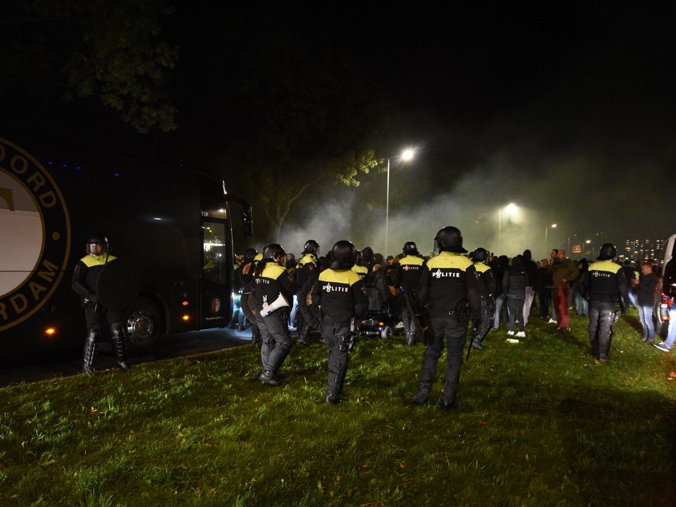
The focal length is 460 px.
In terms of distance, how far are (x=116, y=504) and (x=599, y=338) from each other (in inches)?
330

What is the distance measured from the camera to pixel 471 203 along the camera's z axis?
173 ft

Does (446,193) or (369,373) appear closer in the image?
(369,373)

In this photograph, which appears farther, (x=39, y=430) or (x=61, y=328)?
(x=61, y=328)

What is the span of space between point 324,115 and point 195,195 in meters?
12.2

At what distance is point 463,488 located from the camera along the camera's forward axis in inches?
145

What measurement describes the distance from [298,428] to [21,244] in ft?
17.4

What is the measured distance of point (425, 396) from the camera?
561 cm

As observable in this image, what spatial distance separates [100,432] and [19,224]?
13.4 feet

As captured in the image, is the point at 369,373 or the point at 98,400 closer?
the point at 98,400

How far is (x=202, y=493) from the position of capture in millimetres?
3479

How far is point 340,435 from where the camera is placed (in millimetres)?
4617

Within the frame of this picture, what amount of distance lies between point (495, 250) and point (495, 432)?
6406 cm

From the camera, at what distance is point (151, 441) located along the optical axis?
4348 millimetres

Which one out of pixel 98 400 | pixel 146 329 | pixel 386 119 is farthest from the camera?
pixel 386 119

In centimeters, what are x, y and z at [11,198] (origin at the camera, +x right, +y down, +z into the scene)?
(-491, -83, 697)

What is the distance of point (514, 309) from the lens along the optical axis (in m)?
10.9

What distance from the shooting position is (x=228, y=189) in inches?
888

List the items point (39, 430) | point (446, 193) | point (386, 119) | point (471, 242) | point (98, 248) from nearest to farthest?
point (39, 430)
point (98, 248)
point (386, 119)
point (446, 193)
point (471, 242)

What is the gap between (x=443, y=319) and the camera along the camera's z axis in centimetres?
544

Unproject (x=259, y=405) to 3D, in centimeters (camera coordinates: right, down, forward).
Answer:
(-92, 179, 545)

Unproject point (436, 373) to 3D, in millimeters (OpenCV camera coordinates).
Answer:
(1538, 1873, 7262)

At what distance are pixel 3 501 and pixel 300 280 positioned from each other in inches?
282
